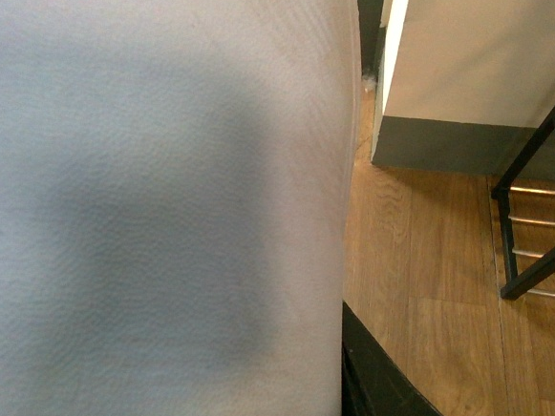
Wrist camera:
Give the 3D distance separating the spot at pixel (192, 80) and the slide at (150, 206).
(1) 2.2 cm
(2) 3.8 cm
1
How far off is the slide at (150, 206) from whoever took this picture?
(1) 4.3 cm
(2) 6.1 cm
2
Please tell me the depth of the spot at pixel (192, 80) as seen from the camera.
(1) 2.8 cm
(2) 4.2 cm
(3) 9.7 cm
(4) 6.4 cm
4
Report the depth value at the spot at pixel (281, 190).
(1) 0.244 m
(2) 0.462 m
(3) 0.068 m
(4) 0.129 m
3
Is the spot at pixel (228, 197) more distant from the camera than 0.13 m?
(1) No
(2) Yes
1
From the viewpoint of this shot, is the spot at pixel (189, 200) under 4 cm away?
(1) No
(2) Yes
1
